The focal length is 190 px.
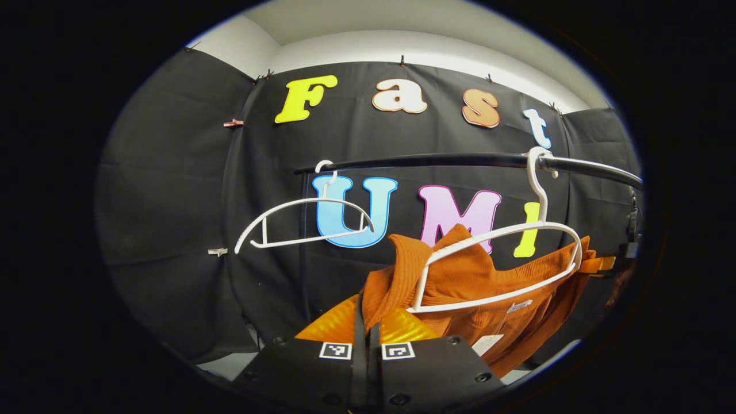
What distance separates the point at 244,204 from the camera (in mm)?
787

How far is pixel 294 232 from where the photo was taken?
75.5cm

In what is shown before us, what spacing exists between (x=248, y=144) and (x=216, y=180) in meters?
0.28

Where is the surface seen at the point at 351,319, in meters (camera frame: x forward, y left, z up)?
(0.098, 0.011, -0.079)

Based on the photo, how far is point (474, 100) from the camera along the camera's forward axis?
1.993 ft

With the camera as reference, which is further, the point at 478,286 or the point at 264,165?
the point at 264,165

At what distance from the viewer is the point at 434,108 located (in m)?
0.66

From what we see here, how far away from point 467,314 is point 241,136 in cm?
116.3

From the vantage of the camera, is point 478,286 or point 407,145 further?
point 407,145

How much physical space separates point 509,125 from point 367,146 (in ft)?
2.26

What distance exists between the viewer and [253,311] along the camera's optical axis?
844 mm

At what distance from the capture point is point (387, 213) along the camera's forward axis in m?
0.71

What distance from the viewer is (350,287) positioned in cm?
77.0

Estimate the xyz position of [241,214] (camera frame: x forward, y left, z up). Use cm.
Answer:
(78.4, 64.8, -2.7)

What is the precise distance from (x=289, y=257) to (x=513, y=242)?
1041 millimetres

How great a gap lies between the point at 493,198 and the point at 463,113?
1.452 ft

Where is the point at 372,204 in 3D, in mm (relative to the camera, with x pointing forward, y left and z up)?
(718, -19, 23)

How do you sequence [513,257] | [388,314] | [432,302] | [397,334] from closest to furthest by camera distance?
1. [397,334]
2. [388,314]
3. [432,302]
4. [513,257]

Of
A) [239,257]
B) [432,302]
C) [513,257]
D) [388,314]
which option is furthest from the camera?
[239,257]

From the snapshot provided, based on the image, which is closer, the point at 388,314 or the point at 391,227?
the point at 388,314

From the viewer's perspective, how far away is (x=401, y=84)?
0.67m

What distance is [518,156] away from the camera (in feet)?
0.46

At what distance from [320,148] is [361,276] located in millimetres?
657
